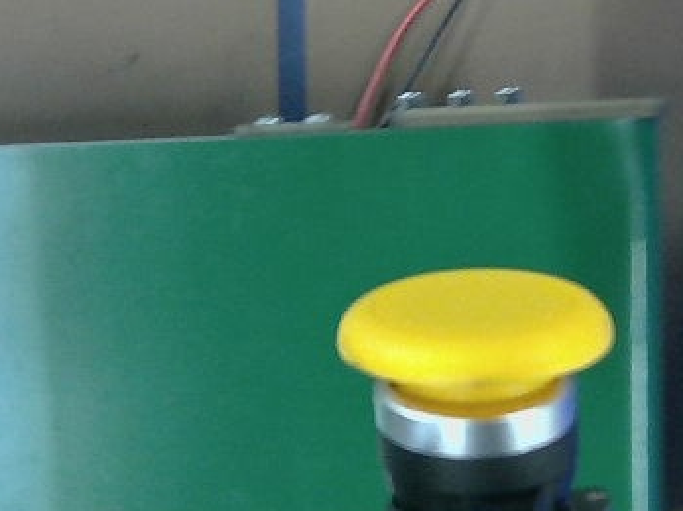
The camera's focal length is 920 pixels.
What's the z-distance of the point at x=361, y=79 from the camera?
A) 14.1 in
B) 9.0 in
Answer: A
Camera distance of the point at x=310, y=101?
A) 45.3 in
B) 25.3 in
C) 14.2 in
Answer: C
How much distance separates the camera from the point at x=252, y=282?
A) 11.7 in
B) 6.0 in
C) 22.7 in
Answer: A
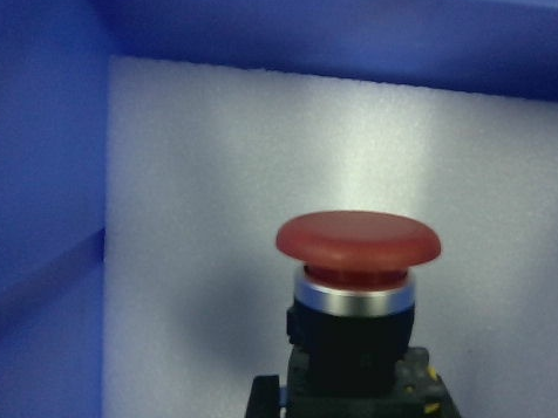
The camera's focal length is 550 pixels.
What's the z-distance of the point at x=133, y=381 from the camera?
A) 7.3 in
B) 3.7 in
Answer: A
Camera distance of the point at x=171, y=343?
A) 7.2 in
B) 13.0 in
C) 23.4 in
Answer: A
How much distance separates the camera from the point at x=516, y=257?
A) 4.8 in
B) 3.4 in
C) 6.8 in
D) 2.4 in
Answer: C
